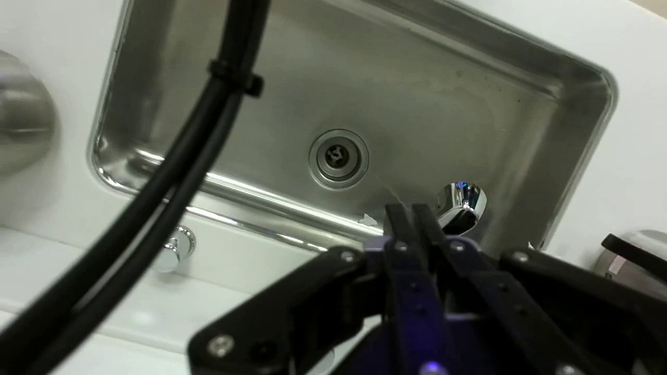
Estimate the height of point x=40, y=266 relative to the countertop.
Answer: It's 71 mm up.
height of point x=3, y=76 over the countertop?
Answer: Its height is 44 mm.
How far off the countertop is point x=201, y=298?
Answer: It's 46 mm up.
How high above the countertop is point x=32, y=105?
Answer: It's 21 mm up.
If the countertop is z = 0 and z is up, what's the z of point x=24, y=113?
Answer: It's 31 mm up.
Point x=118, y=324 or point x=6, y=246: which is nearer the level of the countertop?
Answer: It's point x=6, y=246.
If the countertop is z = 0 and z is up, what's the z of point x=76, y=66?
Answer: It's 0 mm up.
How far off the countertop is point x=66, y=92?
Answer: Its height is 0 mm.
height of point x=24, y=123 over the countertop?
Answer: Its height is 30 mm.
